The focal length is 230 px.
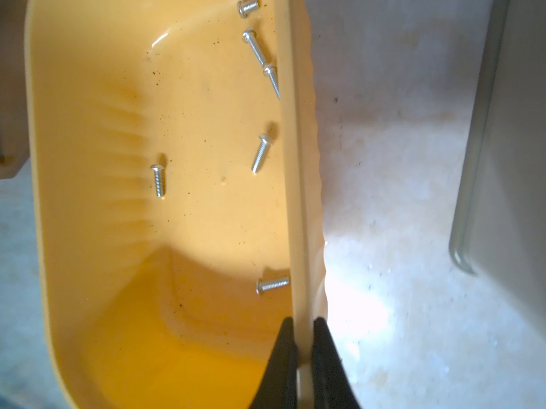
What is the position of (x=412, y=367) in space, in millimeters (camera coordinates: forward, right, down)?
(194, 124, 134)

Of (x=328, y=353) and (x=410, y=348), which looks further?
(x=410, y=348)

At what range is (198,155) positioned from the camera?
0.548ft

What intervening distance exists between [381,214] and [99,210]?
0.650ft

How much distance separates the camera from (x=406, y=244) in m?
0.180

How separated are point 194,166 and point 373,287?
173 mm

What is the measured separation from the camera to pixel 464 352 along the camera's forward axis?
177 millimetres

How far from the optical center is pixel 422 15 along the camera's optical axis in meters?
0.152

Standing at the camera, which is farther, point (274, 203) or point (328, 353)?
point (274, 203)

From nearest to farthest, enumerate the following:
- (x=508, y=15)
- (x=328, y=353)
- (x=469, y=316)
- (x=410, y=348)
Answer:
(x=328, y=353)
(x=508, y=15)
(x=469, y=316)
(x=410, y=348)

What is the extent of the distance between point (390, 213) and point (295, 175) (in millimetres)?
146

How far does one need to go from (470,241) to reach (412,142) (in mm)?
83

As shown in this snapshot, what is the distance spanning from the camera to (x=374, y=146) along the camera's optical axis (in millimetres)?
176

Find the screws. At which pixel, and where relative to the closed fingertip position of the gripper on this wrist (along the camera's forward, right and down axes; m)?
(262, 153), offset (0.057, -0.019, -0.081)

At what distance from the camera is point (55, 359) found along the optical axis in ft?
0.432

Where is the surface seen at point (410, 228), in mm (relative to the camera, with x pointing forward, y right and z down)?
(177, 111, 18)

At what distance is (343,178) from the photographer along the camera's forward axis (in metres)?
0.189

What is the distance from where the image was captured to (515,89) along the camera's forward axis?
140 millimetres
